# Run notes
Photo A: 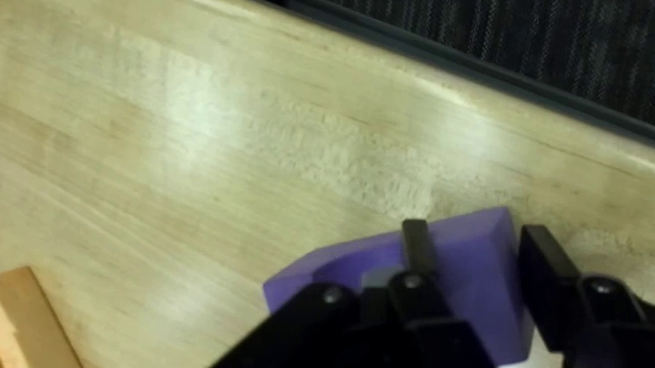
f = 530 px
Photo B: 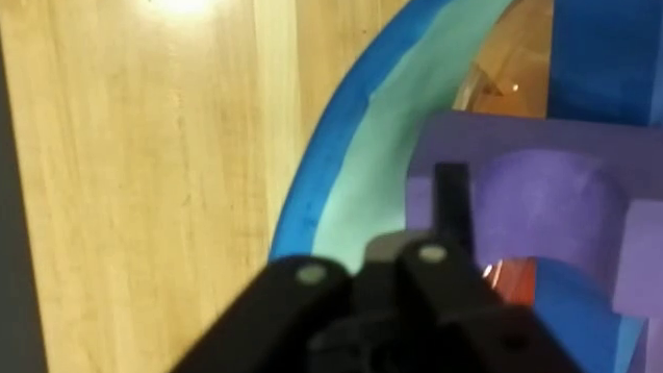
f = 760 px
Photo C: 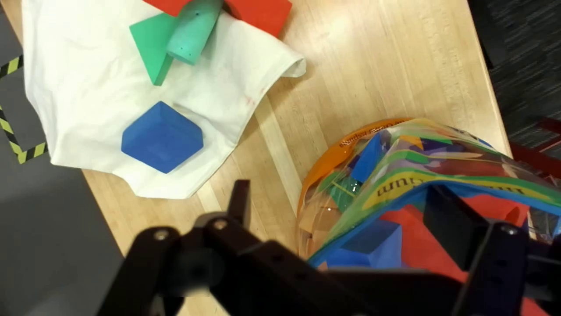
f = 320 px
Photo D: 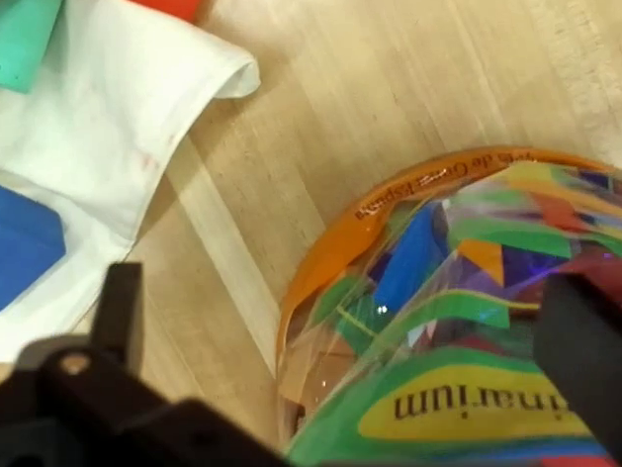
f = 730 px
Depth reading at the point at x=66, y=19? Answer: 40.5 cm.
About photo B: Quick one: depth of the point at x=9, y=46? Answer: 53.3 cm.
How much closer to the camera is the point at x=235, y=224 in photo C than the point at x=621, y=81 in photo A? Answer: 90.9 cm.
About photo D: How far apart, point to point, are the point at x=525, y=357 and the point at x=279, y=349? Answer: 25.7 cm.
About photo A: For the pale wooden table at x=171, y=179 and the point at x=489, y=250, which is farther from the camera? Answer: The pale wooden table at x=171, y=179.
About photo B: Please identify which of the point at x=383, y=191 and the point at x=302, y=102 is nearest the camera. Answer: The point at x=383, y=191.
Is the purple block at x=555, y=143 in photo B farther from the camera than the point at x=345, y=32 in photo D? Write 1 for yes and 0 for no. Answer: 0
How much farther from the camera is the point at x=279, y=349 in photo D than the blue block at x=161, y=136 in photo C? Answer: 6.7 cm.
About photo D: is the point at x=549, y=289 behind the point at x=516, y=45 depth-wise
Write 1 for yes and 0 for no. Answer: 0
